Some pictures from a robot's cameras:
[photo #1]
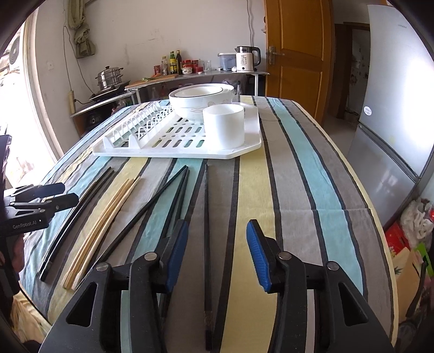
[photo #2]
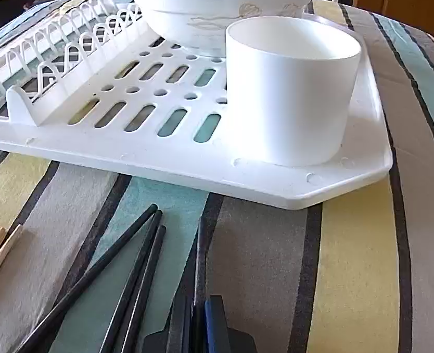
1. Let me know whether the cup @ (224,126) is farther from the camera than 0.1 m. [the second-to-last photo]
yes
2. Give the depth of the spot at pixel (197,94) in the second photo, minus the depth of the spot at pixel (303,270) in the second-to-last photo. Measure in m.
0.161 m
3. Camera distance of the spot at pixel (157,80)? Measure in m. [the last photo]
0.237 m
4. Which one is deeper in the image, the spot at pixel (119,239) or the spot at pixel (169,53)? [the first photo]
the spot at pixel (169,53)
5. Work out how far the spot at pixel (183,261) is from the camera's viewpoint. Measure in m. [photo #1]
0.150 m
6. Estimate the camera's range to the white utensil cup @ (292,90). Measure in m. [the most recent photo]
0.132 m
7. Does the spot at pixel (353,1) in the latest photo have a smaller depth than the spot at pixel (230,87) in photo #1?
no
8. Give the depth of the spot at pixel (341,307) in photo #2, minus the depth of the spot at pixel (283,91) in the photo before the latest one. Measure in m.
-1.217 m
